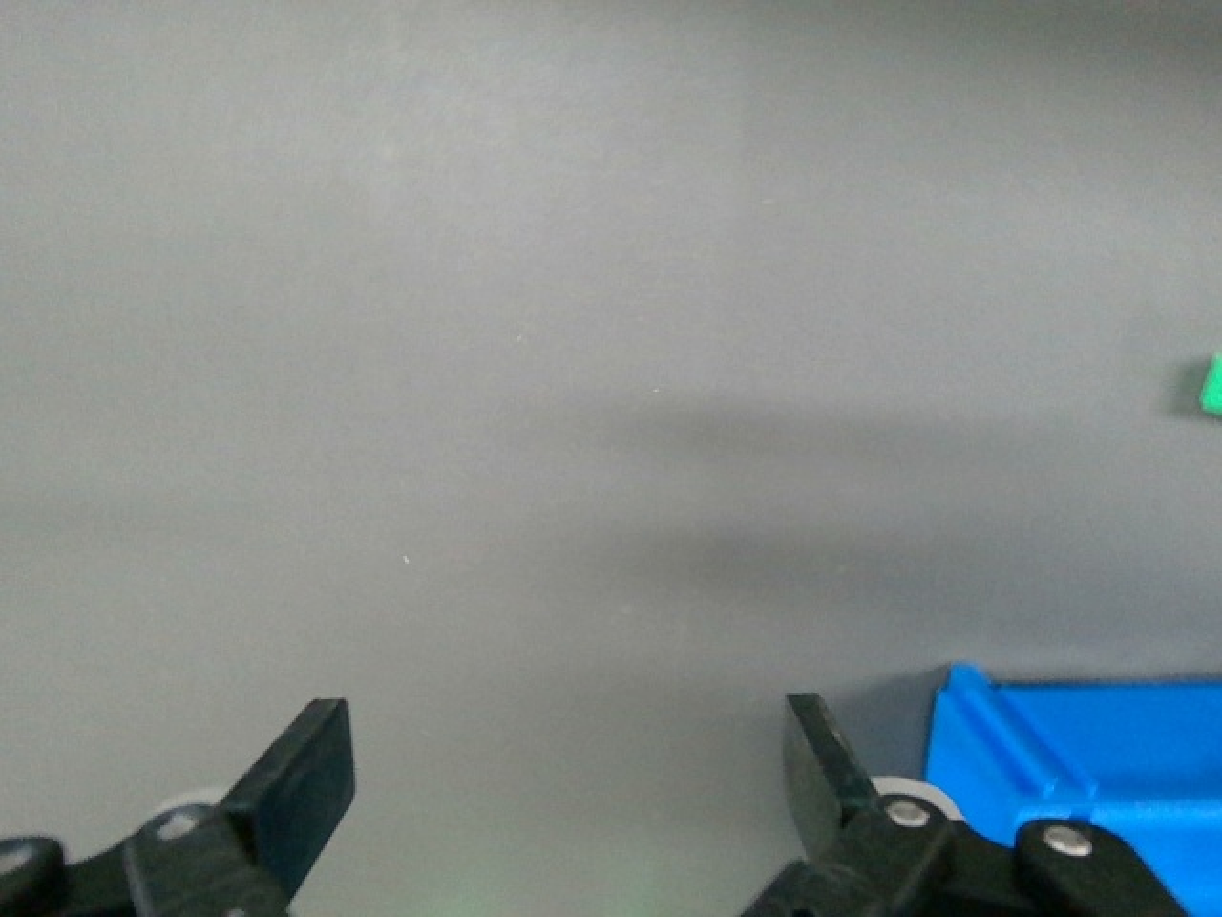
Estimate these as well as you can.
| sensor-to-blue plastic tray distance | 46 cm. |
